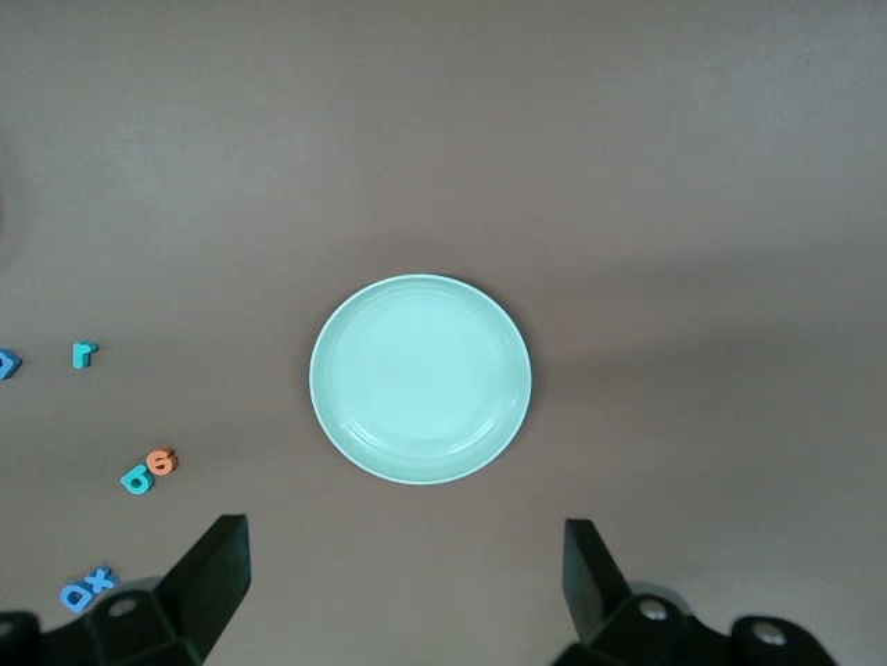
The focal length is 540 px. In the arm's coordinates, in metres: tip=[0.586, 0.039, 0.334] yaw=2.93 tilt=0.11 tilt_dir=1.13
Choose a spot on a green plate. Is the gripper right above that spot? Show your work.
Green plate: pixel (420, 378)
Spot straight below the gripper: (439, 320)
Error right in the image ≈ -0.018 m
Error up in the image ≈ -0.054 m
Image right, in the arm's axes = (cos(yaw), sin(yaw)) = (cos(2.93), sin(2.93)) = (-0.978, 0.210)
Image up, in the arm's axes = (-sin(yaw), cos(yaw)) = (-0.210, -0.978)
Move = error right · image right + error up · image up = -0.018 · (-0.978, 0.210) + (-0.054) · (-0.210, -0.978) = (0.029, 0.049) m
Goal = tip + move = (0.586, 0.039) + (0.029, 0.049) = (0.615, 0.088) m
Length of the move = √(0.029² + 0.049²) = 0.057 m
Lined up (within 0.02 m)? 0.057 ≥ 0.02, so no
